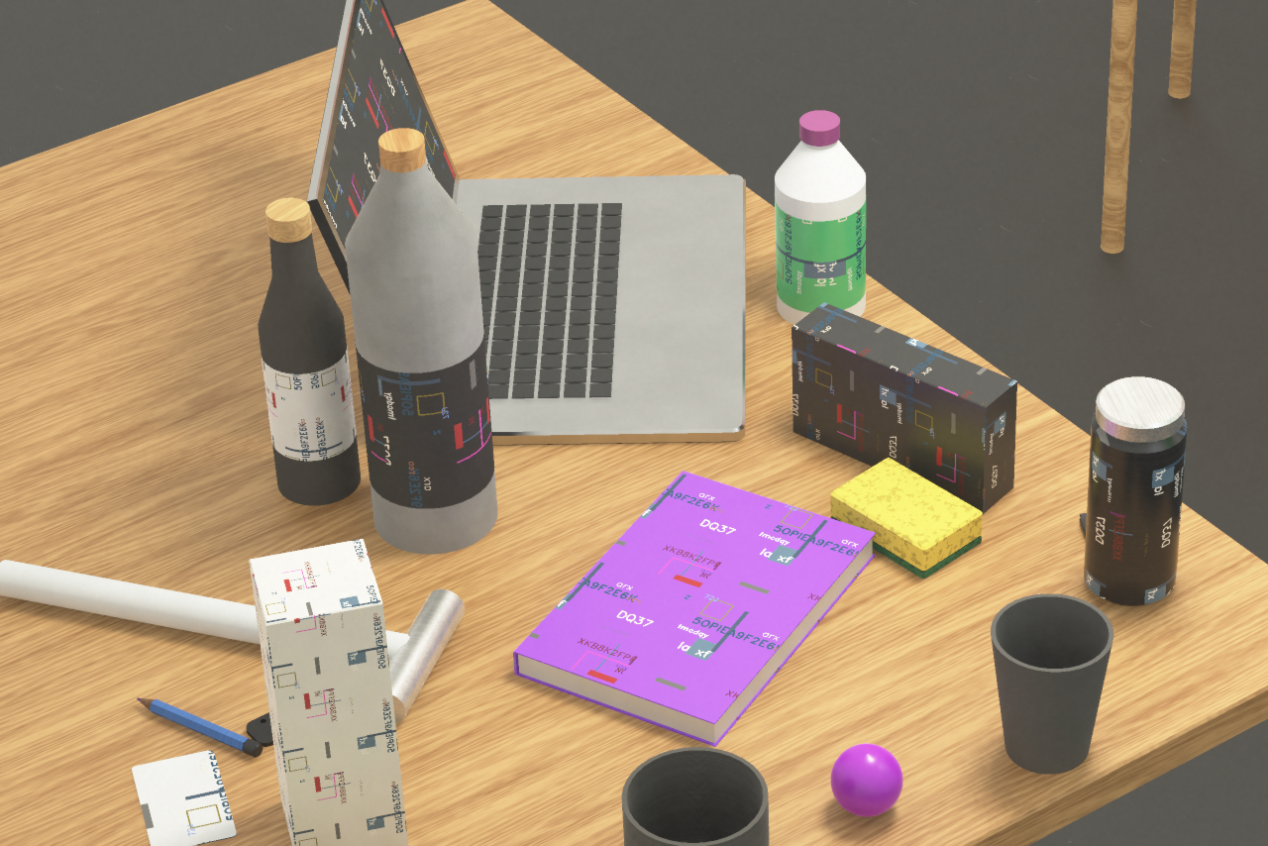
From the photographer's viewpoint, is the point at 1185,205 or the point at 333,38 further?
the point at 333,38

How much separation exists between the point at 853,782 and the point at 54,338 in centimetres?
81.4

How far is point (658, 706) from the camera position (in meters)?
2.217

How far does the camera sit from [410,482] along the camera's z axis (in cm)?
234.5

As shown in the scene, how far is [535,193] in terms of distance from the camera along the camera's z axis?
8.965 feet

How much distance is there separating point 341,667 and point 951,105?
252.0 centimetres

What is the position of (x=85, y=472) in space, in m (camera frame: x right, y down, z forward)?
(-0.398, 0.036, 2.474)

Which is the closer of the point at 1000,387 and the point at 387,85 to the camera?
the point at 1000,387

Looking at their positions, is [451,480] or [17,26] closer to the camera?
[451,480]

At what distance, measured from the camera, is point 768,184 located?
4292mm

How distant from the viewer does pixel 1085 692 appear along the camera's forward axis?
212.8 centimetres

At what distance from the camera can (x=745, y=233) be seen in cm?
267.7

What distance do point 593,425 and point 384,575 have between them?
0.687ft

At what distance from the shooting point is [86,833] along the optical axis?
2163 mm

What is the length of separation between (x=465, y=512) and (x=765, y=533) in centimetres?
20.9

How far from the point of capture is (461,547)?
238.2cm

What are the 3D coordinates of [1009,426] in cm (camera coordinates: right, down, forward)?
(26.2, 0.2, 237.6)

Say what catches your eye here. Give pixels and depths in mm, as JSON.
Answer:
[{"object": "box", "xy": [330, 695], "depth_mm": 2054}, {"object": "hammer", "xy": [230, 617], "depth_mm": 2296}]
